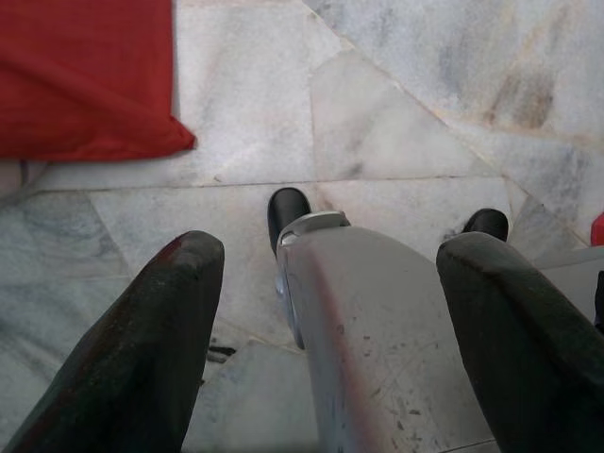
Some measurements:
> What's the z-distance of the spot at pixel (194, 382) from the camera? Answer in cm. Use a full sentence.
The spot at pixel (194, 382) is at a depth of 8.0 cm.
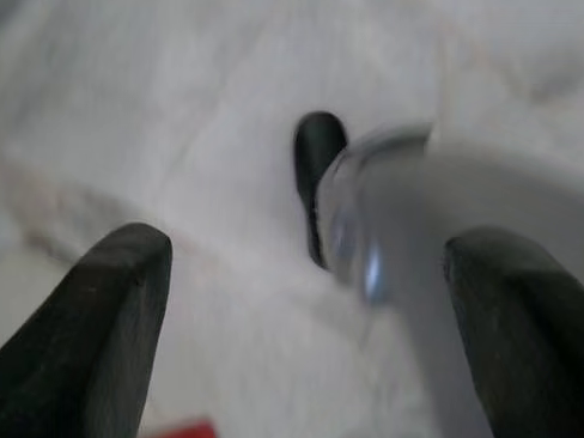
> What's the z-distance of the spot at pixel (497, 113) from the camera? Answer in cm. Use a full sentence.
The spot at pixel (497, 113) is at a depth of 61.3 cm.
